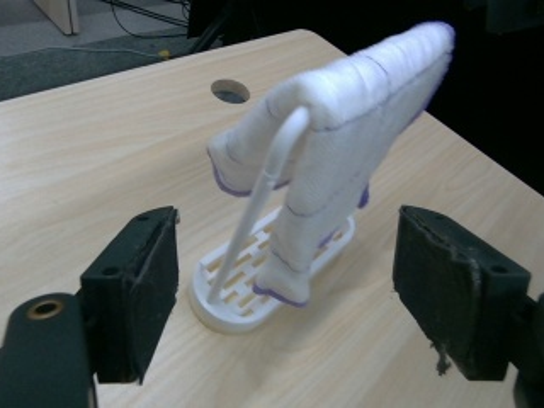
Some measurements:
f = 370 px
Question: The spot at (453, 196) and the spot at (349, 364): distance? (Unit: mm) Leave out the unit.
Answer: 264

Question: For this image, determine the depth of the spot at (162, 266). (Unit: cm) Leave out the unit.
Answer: 8.3

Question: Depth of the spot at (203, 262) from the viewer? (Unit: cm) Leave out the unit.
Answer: 28.2

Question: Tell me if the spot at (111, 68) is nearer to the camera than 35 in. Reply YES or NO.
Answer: NO

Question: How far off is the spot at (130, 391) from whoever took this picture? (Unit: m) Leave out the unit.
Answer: 0.229

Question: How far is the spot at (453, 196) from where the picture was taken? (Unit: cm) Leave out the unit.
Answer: 44.7

